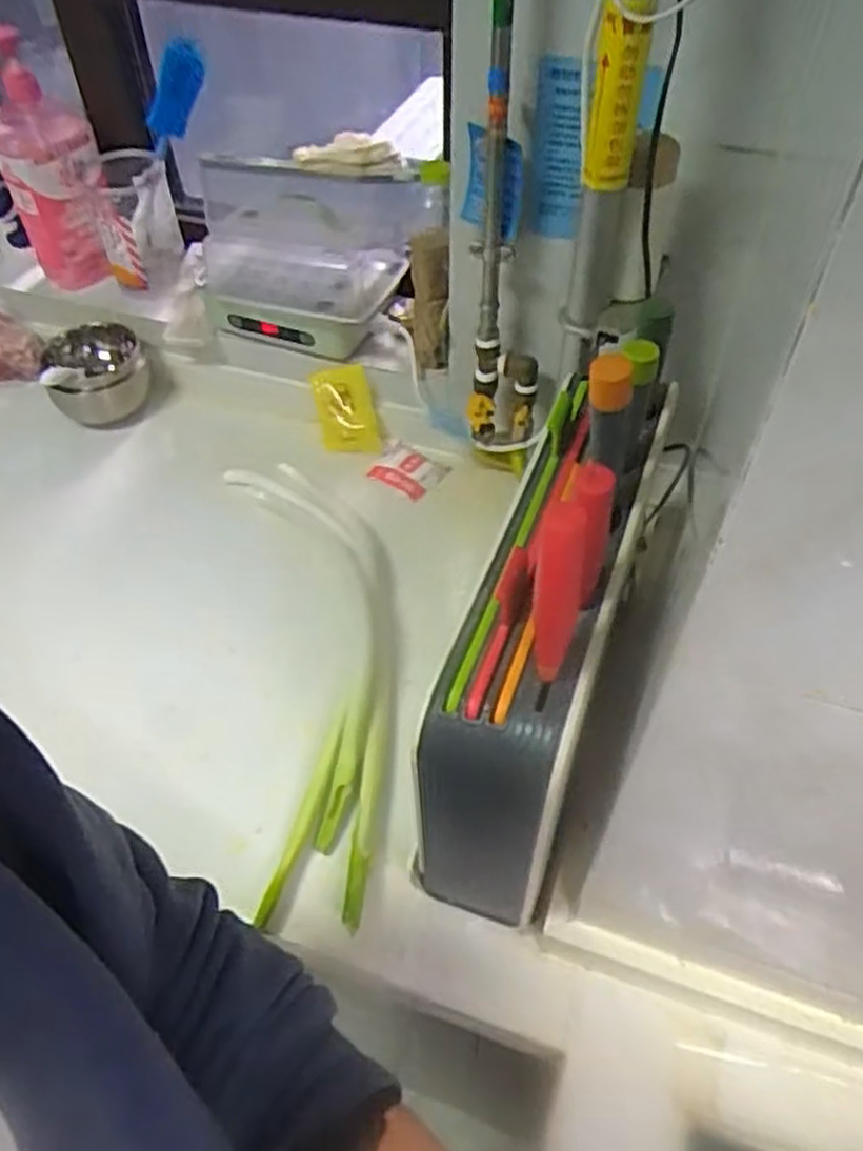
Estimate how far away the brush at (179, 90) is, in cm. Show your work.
Edge pixels: (190, 39), (161, 158)
True size across the view ≈ 13.7 cm
Size in pixels = √((190 - 161)² + (158 - 39)²) = 122 px
Focal length ≈ 820 px
Distance = focal length × true size / size in pixels = 820 × 13.7 / 122 = 92.1 cm
